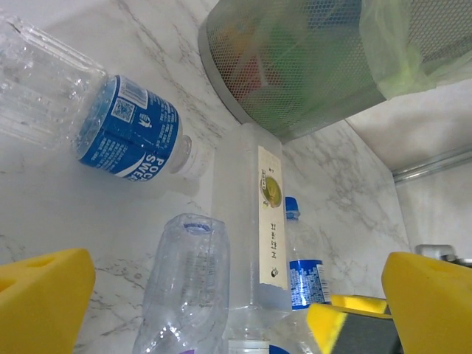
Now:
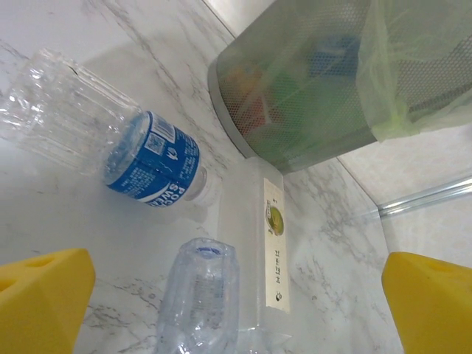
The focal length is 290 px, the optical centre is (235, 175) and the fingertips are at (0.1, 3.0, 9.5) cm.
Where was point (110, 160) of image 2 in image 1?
[74, 132]
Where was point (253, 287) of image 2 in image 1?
[246, 264]
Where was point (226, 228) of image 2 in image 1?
[219, 202]
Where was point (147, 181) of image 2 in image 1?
[119, 152]
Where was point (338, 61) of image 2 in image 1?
[338, 6]
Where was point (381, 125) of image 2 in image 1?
[390, 80]
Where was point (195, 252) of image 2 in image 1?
[181, 229]
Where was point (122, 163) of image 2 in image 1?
[88, 134]
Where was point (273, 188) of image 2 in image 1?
[270, 156]
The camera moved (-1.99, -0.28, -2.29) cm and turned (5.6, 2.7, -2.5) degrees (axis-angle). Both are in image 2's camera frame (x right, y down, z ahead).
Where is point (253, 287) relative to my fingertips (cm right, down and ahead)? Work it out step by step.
Same point in image 1: (246, 264)
Lens distortion: small
With the camera's turn undone = (246, 264) rotated by (-5.6, -2.7, 2.5) degrees = (228, 296)
Shift in x = 228 − 253 = -25 px
Pixels from centre = 228 − 235 = -7 px
Depth = (focal length × move right − pixels from centre × move ahead) ÷ shift = (290 × (-1.99) − (-7) × (-2.29)) ÷ (-25) = (-577.1 − 16.03) ÷ (-25) = -593.13 ÷ (-25) = 23.7 cm
Right of the camera = (x − centre x) × depth ÷ focal length = (253 − 235) × 23.7 ÷ 290 = 1.5 cm
Down from the camera = (y − centre y) × depth ÷ focal length = (287 − 175) × 23.7 ÷ 290 = 9.2 cm
Offset = (right, down, depth) − fingertips = (1.5, 9.2, 23.7) − (0.1, 3.0, 9.5) = (1.4, 6.2, 14.2) cm
Between the fingers? no
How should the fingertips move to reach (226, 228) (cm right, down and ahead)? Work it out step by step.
Same point in image 1: (219, 202)
Lens distortion: small
With the camera's turn undone = (219, 202) rotated by (-5.6, -2.7, 2.5) degrees = (203, 230)
Shift in x = 203 − 226 = -23 px
Pixels from centre = 203 − 235 = -32 px
Depth = (focal length × move right − pixels from centre × move ahead) ÷ shift = (290 × (-1.99) − (-32) × (-2.29)) ÷ (-23) = (-577.1 − 73.28) ÷ (-23) = -650.38 ÷ (-23) = 28.3 cm
Right of the camera = (x − centre x) × depth ÷ focal length = (226 − 235) × 28.3 ÷ 290 = -0.9 cm
Down from the camera = (y − centre y) × depth ÷ focal length = (228 − 175) × 28.3 ÷ 290 = 5.2 cm
Offset = (right, down, depth) − fingertips = (-0.9, 5.2, 28.3) − (0.1, 3.0, 9.5) = (-1.0, 2.2, 18.8) cm
Between the fingers? no
